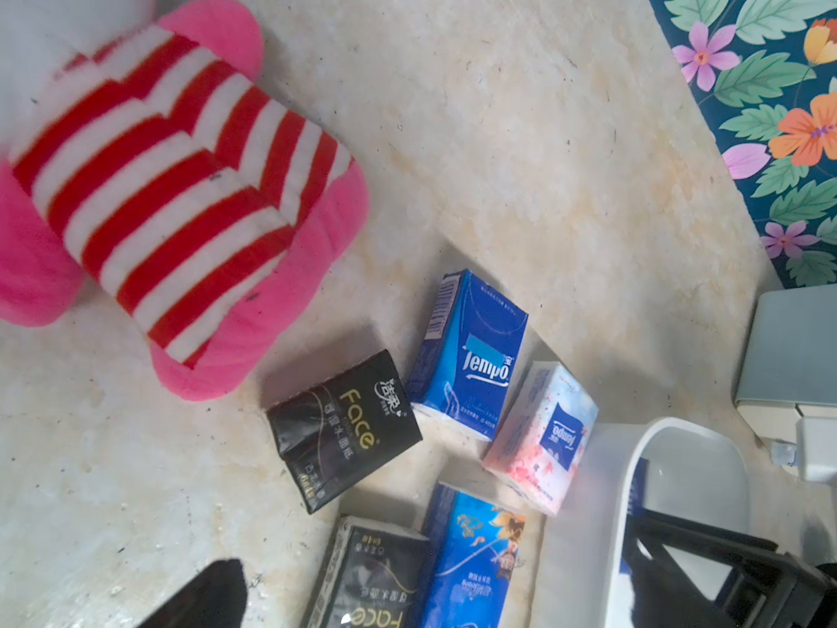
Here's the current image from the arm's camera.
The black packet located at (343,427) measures 6.0 cm across.
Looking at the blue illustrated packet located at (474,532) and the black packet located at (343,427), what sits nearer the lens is the black packet.
